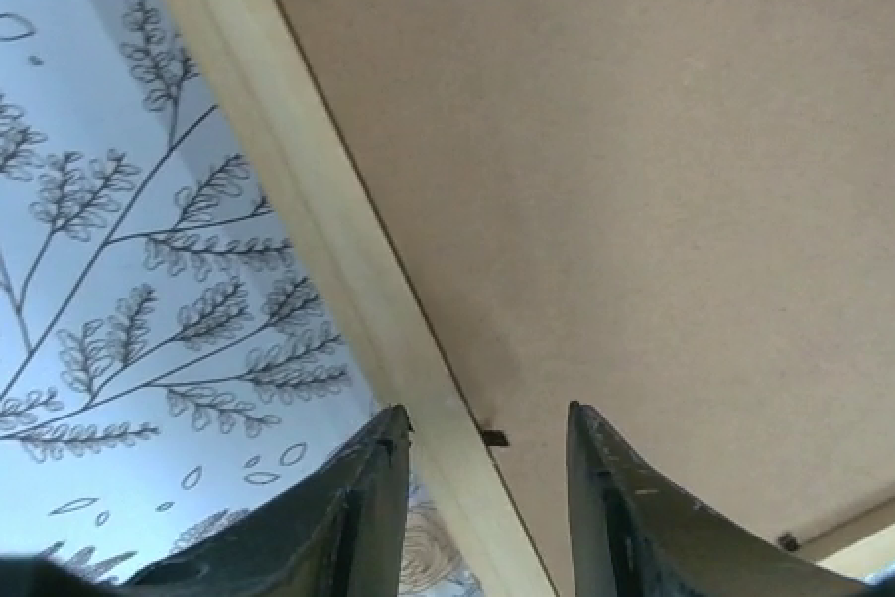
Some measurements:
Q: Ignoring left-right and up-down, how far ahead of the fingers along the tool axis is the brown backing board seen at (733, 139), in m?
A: approx. 0.047 meters
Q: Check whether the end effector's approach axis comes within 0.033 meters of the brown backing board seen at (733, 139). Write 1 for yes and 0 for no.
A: 0
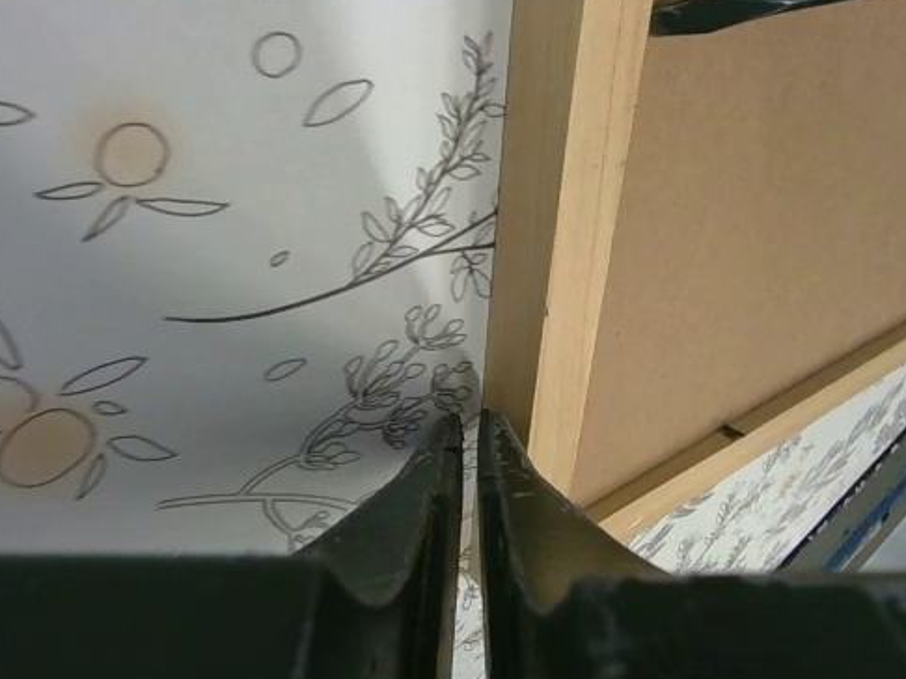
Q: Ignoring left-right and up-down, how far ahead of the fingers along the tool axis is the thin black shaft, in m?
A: approx. 0.038 meters
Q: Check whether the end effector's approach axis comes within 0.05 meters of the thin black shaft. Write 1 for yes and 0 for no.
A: 0
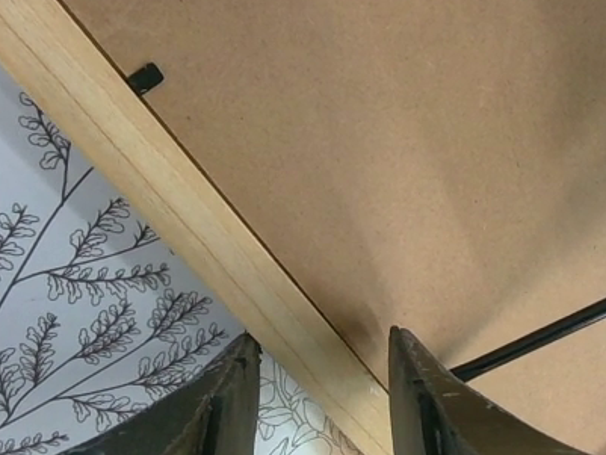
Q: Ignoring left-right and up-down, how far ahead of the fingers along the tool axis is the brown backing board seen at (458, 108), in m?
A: approx. 0.044 meters
